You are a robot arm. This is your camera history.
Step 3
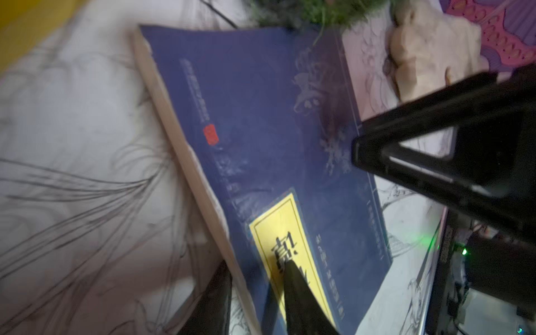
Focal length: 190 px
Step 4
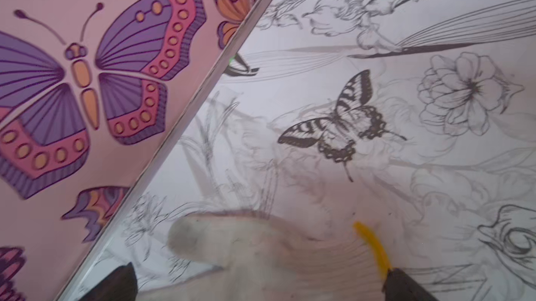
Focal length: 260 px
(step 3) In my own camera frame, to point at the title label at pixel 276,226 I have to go up.
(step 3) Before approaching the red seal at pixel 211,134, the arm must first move 20 mm left and 63 mm up.
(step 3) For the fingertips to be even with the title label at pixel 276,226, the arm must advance 8 mm.
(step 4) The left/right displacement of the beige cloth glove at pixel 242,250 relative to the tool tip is 12 mm left.
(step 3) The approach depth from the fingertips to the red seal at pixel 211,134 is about 12 mm.
